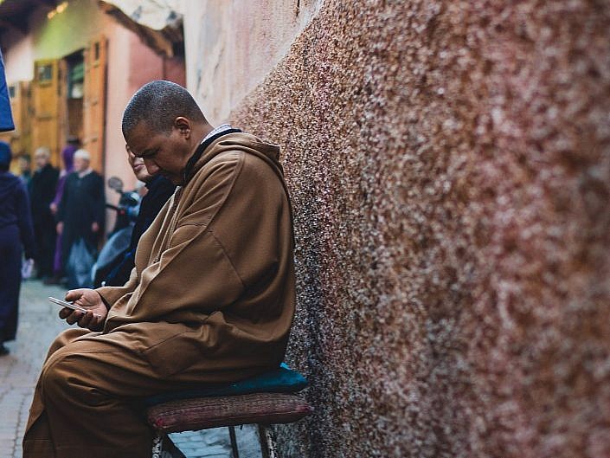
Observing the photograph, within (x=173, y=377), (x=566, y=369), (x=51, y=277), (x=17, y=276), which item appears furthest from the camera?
(x=51, y=277)

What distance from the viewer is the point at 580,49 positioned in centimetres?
128

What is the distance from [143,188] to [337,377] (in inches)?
169

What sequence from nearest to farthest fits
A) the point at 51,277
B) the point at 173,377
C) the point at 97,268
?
the point at 173,377, the point at 97,268, the point at 51,277

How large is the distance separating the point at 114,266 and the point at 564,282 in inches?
148

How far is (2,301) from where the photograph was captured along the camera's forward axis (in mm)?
7352

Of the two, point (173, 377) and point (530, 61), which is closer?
point (530, 61)

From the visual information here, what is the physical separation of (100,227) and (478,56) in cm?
1089

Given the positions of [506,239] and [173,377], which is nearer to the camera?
[506,239]

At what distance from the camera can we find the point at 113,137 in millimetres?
12656

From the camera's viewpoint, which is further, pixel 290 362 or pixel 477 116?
pixel 290 362

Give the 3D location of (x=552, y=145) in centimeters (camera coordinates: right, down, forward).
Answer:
(38, -13, 134)

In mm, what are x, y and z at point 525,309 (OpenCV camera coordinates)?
(359, 131, 1423)

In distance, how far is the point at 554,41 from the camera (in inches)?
52.6

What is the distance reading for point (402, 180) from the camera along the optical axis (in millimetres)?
2027

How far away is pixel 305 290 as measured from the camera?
327cm

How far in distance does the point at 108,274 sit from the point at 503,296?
3368mm

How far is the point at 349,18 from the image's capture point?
2.49 m

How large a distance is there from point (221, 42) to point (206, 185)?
4.39 m

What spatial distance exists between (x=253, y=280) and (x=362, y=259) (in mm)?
444

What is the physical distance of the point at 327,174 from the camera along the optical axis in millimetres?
2809

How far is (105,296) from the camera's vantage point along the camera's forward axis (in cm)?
336

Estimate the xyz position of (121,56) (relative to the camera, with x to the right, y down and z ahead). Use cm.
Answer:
(-257, -241, 1227)
